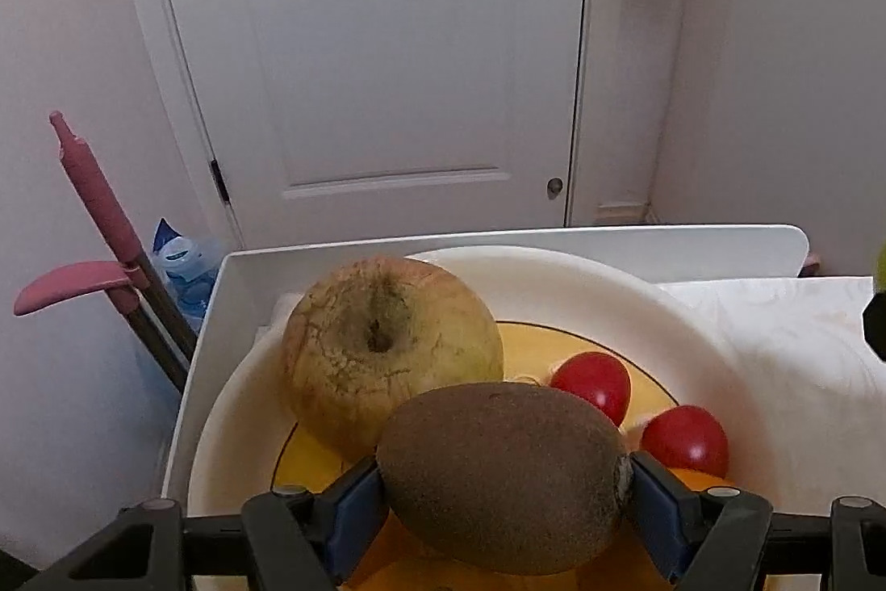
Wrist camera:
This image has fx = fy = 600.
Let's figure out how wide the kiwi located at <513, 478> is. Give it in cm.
About 5.7 cm
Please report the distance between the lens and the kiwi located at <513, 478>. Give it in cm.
About 12.3 cm
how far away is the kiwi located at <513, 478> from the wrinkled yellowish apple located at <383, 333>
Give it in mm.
About 66 mm
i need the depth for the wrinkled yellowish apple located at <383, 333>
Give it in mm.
About 169 mm
